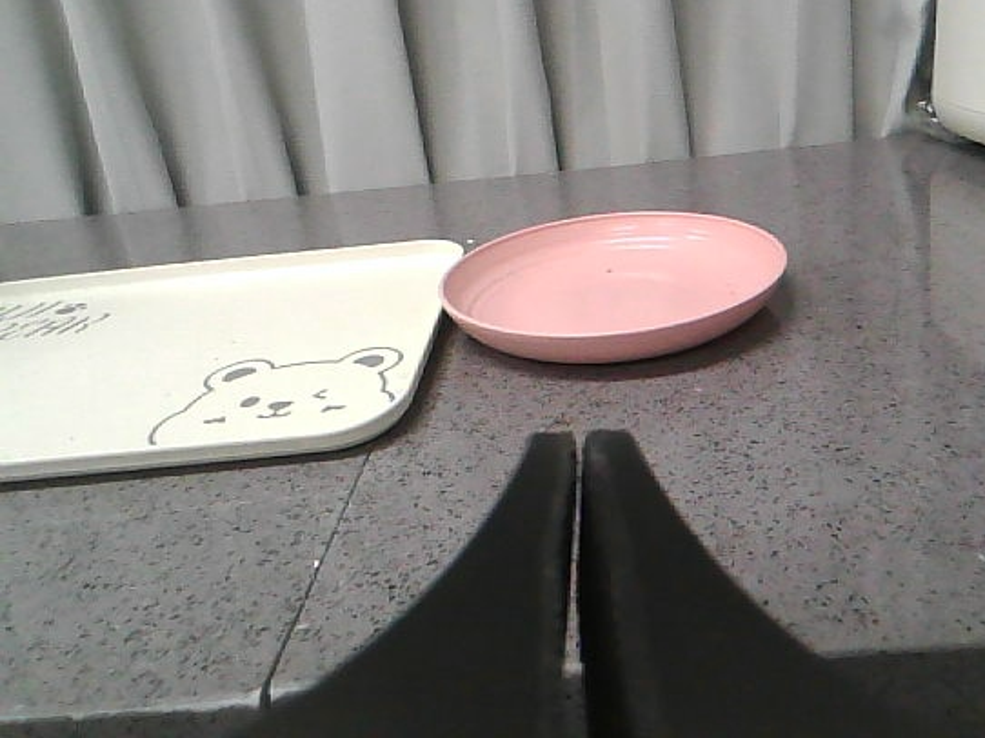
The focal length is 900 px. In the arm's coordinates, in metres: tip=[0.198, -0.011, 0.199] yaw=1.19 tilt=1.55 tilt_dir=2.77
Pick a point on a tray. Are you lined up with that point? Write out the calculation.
Tray: at (280, 355)
Going straight down, the gripper lands: below the image
Error right in the image ≈ -0.182 m
Error up in the image ≈ 0.349 m
Image right, in the arm's axes = (cos(yaw), sin(yaw)) = (cos(1.19), sin(1.19)) = (0.372, 0.928)
Image up, in the arm's axes = (-sin(yaw), cos(yaw)) = (-0.928, 0.372)
Move = error right × image right + error up × image up = -0.182 × (0.372, 0.928) + 0.349 × (-0.928, 0.372) = (-0.392, -0.039) m
Target = tip + move = (0.198, -0.011) + (-0.392, -0.039) = (-0.194, -0.050) m
Length of the move = √((-0.392)² + (-0.039)²) = 0.394 m
Lined up (within 0.02 m)? 0.394 ≥ 0.02, so no
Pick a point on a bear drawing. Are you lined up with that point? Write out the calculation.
Bear drawing: at (257, 400)
Going straight down, the gripper lands: below the image
Error right in the image ≈ -0.177 m
Error up in the image ≈ 0.297 m
Image right, in the arm's axes = (cos(yaw), sin(yaw)) = (cos(1.19), sin(1.19)) = (0.372, 0.928)
Image up, in the arm's axes = (-sin(yaw), cos(yaw)) = (-0.928, 0.372)
Move = error right × image right + error up × image up = -0.177 × (0.372, 0.928) + 0.297 × (-0.928, 0.372) = (-0.341, -0.054) m
Target = tip + move = (0.198, -0.011) + (-0.341, -0.054) = (-0.143, -0.065) m
Length of the move = √((-0.341)² + (-0.054)²) = 0.345 m
Lined up (within 0.02 m)? 0.345 ≥ 0.02, so no
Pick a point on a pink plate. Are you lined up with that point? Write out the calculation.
Pink plate: at (604, 288)
Going straight down, the gripper lands: below the image
Error right in the image ≈ 0.001 m
Error up in the image ≈ 0.403 m
Image right, in the arm's axes = (cos(yaw), sin(yaw)) = (cos(1.19), sin(1.19)) = (0.372, 0.928)
Image up, in the arm's axes = (-sin(yaw), cos(yaw)) = (-0.928, 0.372)
Move = error right × image right + error up × image up = 0.001 × (0.372, 0.928) + 0.403 × (-0.928, 0.372) = (-0.374, 0.151) m
Target = tip + move = (0.198, -0.011) + (-0.374, 0.151) = (-0.176, 0.140) m
Length of the move = √((-0.374)² + 0.151²) = 0.403 m
Lined up (within 0.02 m)? 0.403 ≥ 0.02, so no
